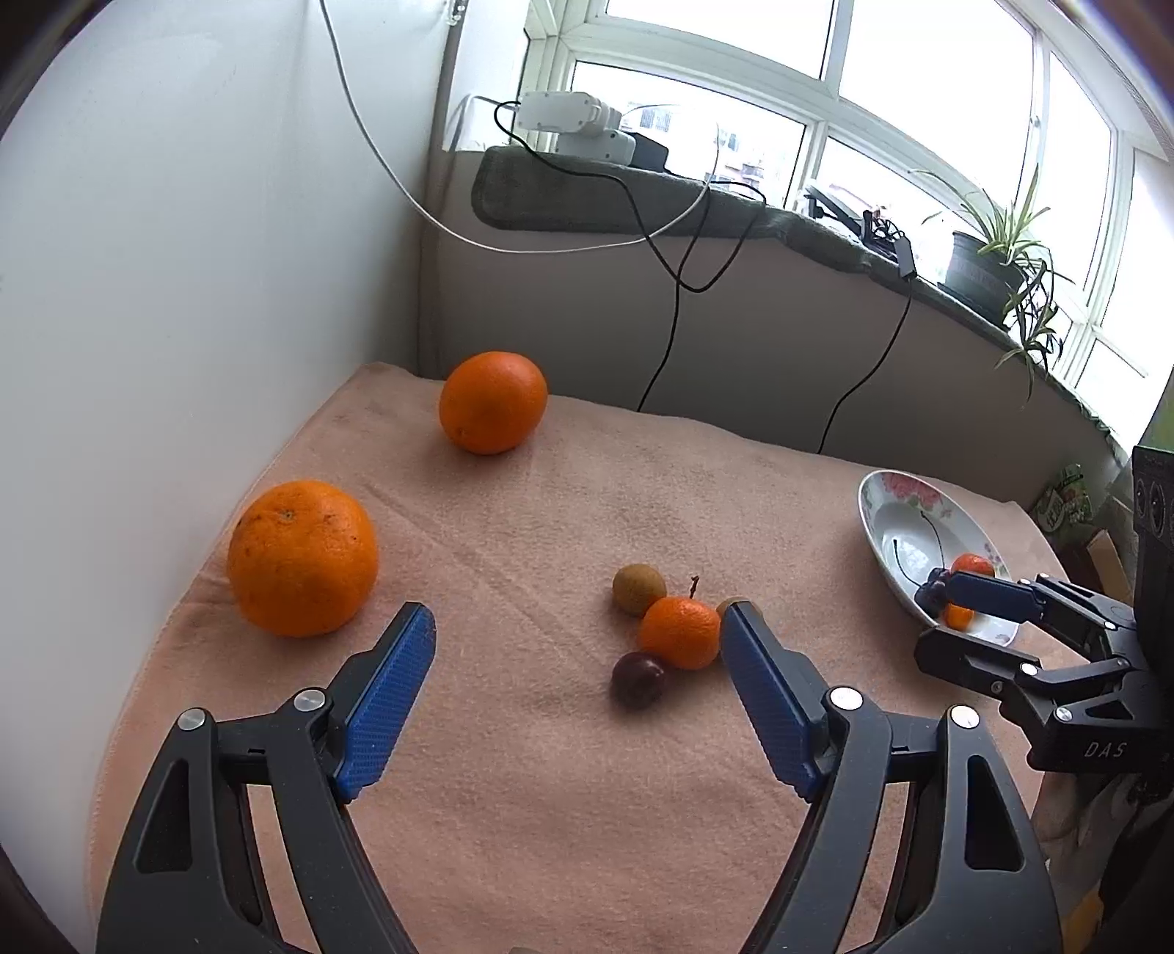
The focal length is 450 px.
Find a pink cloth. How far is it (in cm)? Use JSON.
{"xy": [556, 770], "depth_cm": 14.8}
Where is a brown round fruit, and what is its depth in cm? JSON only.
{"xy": [640, 587], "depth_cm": 20.8}
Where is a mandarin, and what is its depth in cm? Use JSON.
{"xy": [678, 632], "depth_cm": 18.0}
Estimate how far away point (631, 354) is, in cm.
46.2
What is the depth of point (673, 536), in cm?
25.9
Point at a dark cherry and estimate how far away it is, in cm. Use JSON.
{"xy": [640, 678], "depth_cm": 17.3}
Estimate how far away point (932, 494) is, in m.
0.305
